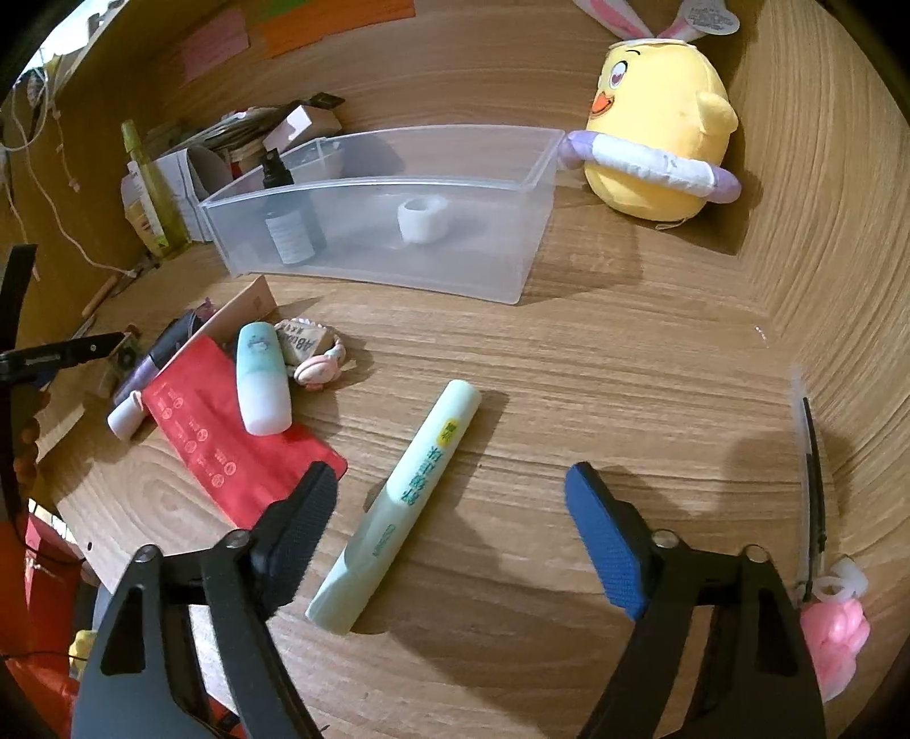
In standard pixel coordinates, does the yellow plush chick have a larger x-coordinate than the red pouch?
yes

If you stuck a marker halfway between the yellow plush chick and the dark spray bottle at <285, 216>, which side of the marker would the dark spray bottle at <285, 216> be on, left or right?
left

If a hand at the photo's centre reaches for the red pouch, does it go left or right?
left

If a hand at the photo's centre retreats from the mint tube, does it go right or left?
right

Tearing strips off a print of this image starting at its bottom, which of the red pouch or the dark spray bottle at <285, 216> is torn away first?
the red pouch

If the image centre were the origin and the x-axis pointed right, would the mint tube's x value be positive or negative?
negative

